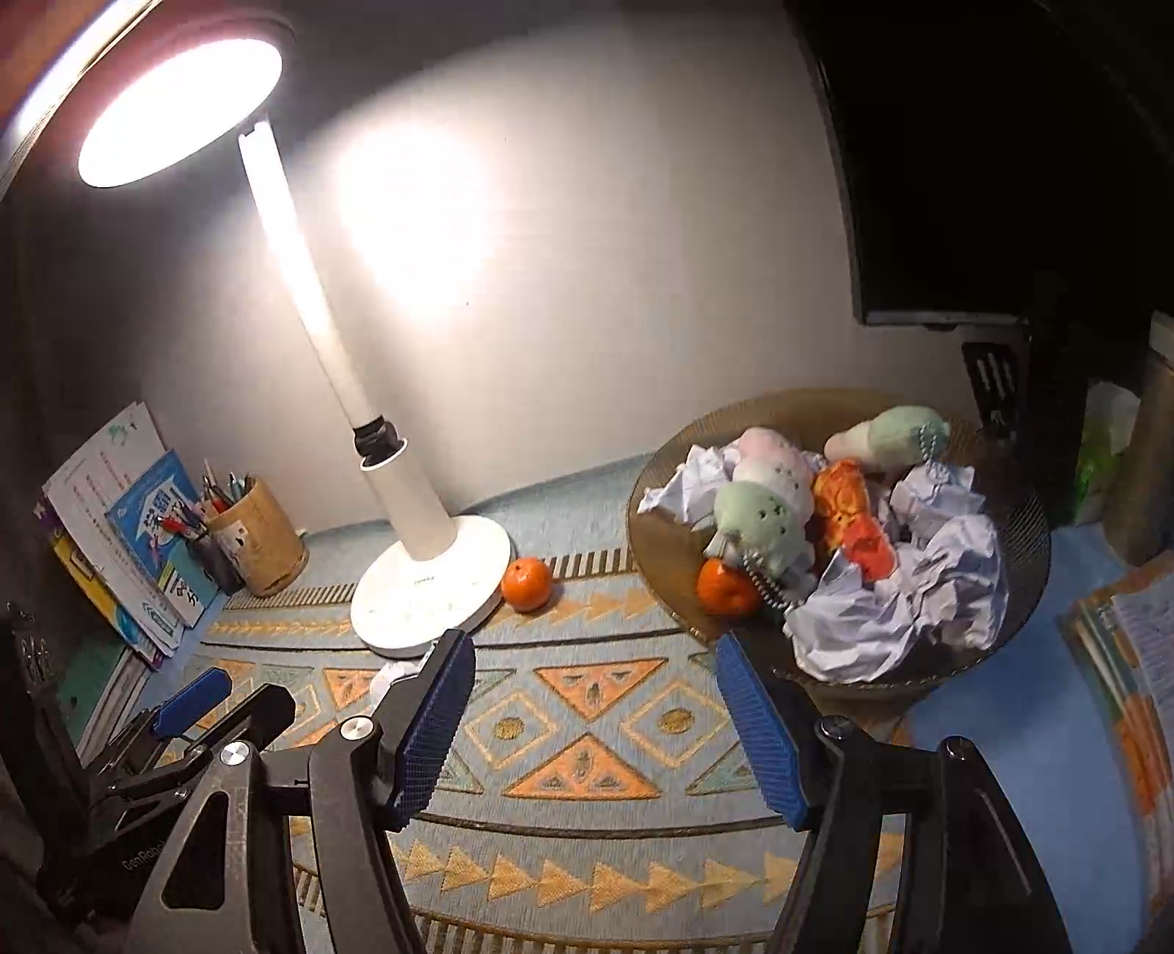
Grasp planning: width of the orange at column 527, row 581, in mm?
Best guess: 38 millimeters.
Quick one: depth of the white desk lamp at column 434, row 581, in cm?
I'd estimate 35.6 centimeters.
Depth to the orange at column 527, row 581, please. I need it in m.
Its depth is about 0.314 meters.
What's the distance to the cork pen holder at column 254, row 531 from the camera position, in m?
Looks like 0.401 meters.
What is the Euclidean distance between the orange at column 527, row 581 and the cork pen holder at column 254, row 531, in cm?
34.3 centimeters
